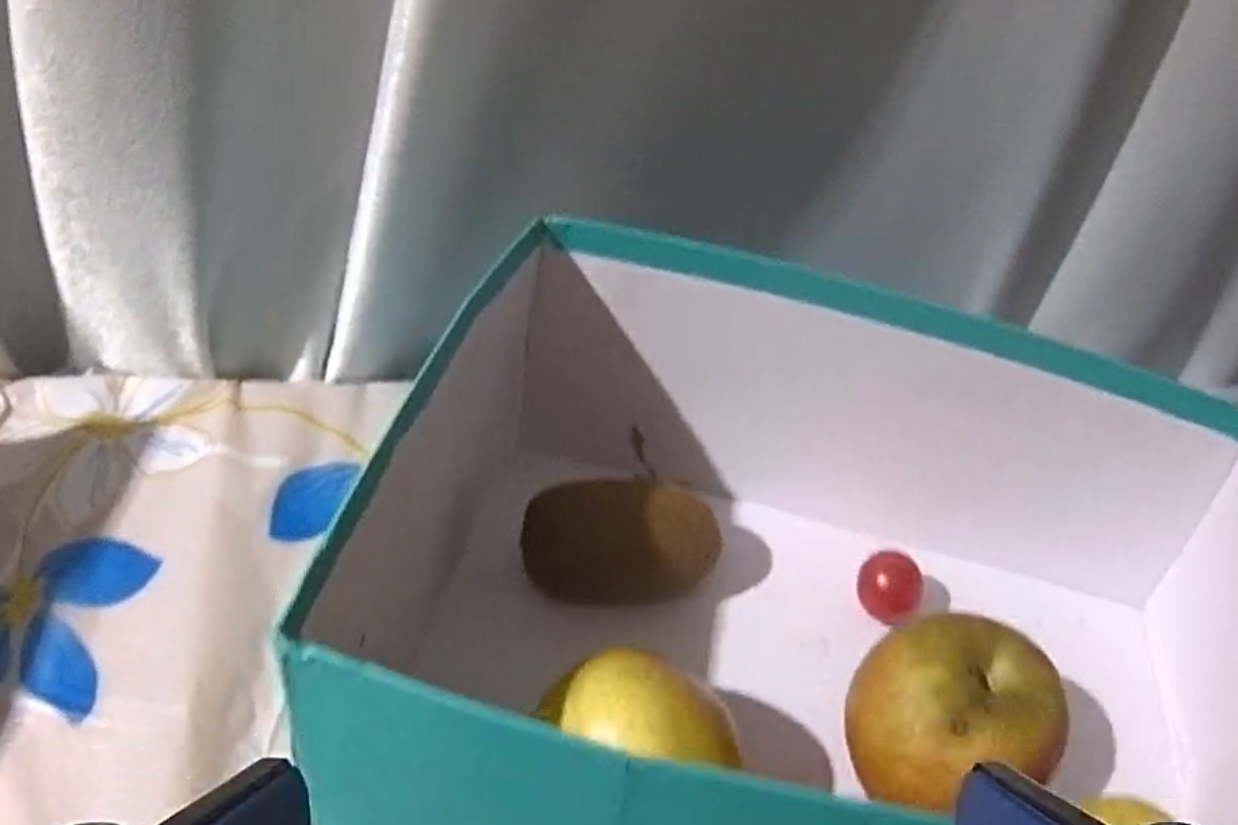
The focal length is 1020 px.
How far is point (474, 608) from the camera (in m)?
0.350
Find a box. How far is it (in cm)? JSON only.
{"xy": [1088, 501], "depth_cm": 37.1}
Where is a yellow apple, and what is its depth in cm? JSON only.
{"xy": [946, 696], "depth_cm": 27.8}
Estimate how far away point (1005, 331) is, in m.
0.336
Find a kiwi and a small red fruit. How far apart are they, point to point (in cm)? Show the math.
Kiwi: at (614, 543), depth ~ 34.2 cm
Small red fruit: at (893, 580), depth ~ 36.4 cm
Difference in the image plane ~ 10.3 cm
Depth difference = 36.4 - 34.2 = 2.2 cm
Distance = sqrt(difference in the image plane**2 + depth difference**2) = sqrt(10.3**2 + 2.2**2) = 10.5 cm
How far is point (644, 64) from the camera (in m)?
0.361
